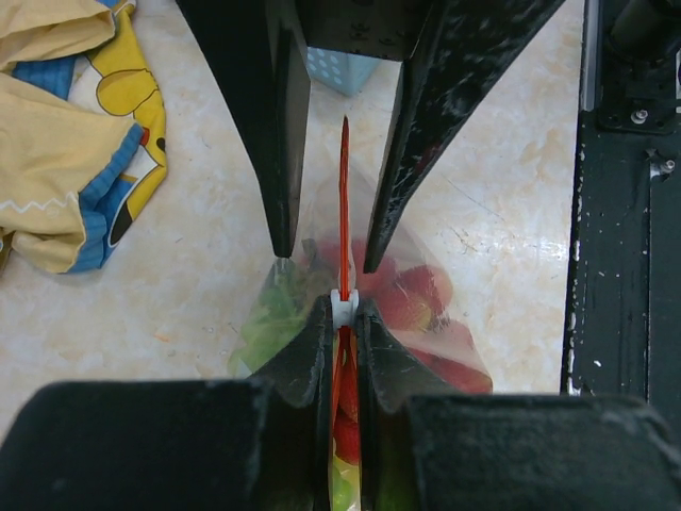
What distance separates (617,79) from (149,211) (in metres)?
0.474

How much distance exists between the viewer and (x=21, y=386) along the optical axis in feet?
1.218

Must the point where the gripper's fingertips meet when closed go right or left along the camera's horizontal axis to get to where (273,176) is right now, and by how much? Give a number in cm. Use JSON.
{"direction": "left", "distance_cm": 2.3}

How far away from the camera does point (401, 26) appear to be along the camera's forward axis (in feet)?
0.408

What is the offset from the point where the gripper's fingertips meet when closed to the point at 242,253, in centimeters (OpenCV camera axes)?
(-9.8, -2.1, 24.0)

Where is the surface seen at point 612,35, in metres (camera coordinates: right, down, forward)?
(0.263, -0.217, 0.405)

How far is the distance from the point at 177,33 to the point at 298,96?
16.15 inches

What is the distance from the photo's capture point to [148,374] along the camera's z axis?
368 mm

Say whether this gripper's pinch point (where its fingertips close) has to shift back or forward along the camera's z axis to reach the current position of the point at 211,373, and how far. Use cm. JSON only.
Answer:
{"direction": "forward", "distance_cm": 21.6}

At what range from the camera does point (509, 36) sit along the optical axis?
0.083 meters

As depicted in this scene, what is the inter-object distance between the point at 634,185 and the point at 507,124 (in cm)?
12.9

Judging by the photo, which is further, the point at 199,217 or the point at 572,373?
the point at 199,217

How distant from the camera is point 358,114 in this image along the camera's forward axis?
416mm

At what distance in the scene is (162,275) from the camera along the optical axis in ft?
1.275

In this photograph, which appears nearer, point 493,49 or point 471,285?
point 493,49

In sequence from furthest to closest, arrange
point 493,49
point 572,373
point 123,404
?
point 572,373, point 493,49, point 123,404

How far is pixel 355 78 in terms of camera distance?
0.390 meters

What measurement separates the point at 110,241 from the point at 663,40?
0.540 metres

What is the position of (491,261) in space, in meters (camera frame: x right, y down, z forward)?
(0.131, 0.005, 0.375)

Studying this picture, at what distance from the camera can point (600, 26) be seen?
416 mm

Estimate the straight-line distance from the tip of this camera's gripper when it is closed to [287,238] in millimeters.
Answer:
34

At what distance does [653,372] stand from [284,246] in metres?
0.349

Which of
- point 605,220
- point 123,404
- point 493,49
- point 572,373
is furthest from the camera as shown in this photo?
point 605,220

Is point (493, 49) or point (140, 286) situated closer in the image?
point (493, 49)

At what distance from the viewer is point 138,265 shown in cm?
39.2

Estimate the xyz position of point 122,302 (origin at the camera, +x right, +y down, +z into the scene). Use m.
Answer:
(-0.208, 0.044, 0.384)

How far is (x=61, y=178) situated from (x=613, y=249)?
492 millimetres
